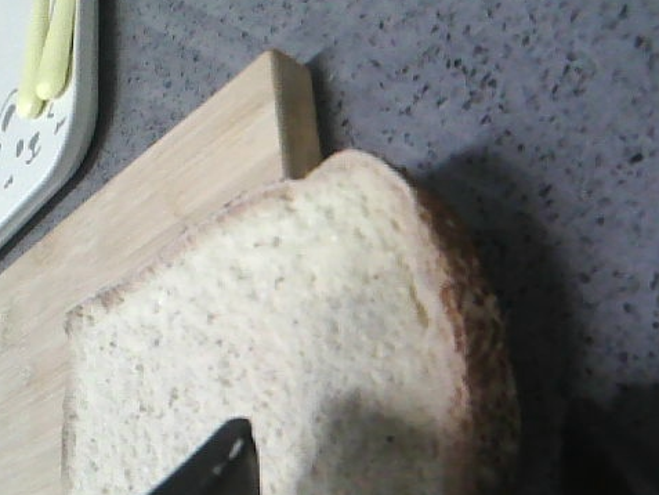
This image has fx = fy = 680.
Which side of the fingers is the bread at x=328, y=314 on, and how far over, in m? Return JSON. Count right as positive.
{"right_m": -0.018}
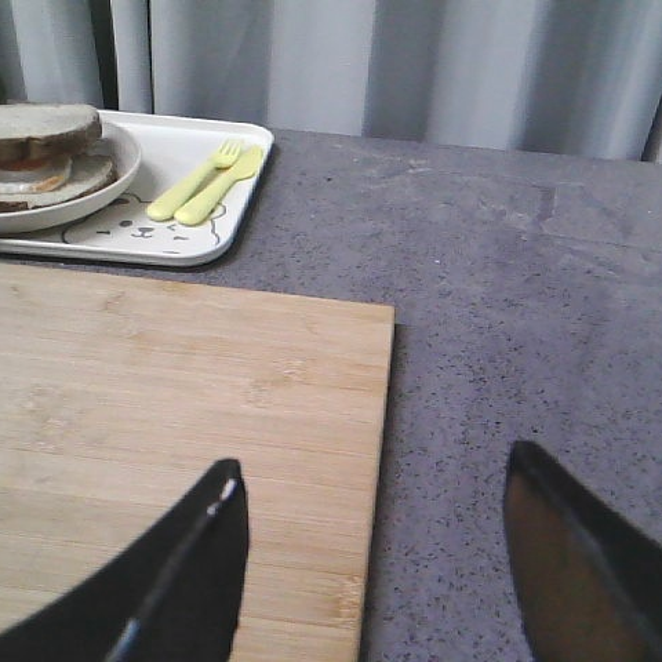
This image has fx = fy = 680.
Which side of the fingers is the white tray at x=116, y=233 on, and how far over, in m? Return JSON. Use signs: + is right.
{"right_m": -0.195}
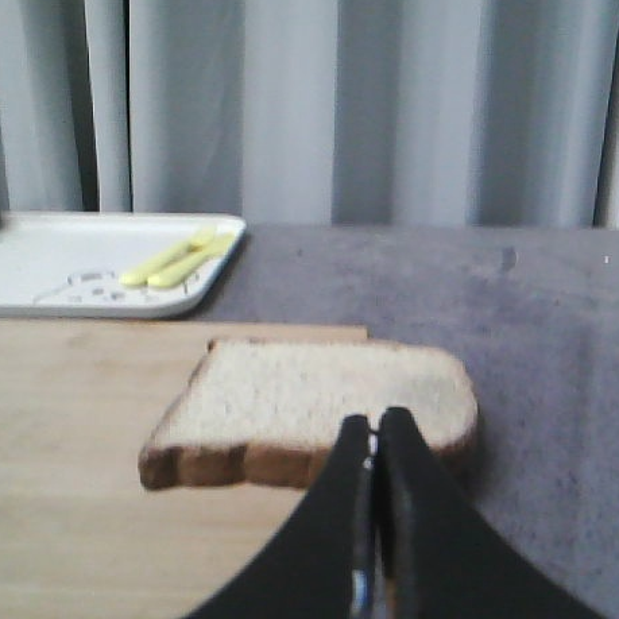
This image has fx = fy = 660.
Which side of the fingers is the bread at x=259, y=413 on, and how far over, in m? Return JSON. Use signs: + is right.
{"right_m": -0.053}
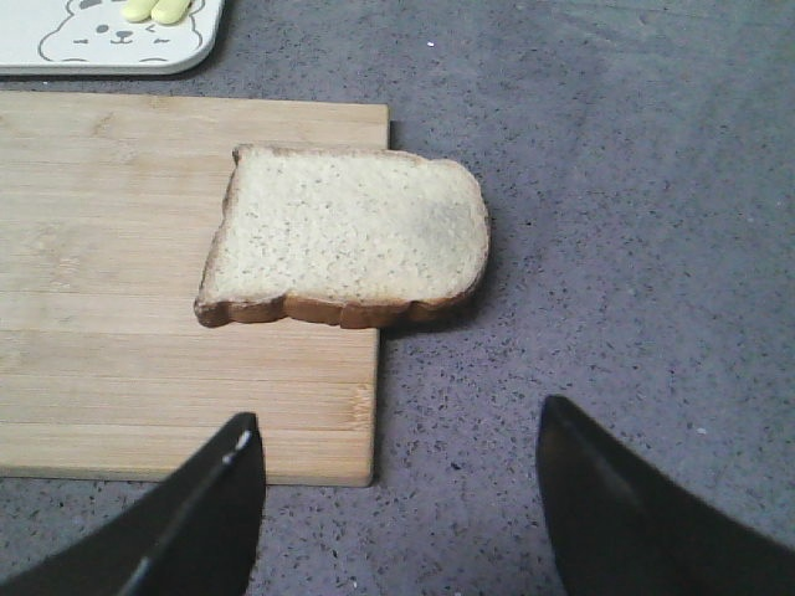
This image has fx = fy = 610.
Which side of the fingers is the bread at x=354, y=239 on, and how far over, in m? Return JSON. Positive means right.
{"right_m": -0.024}
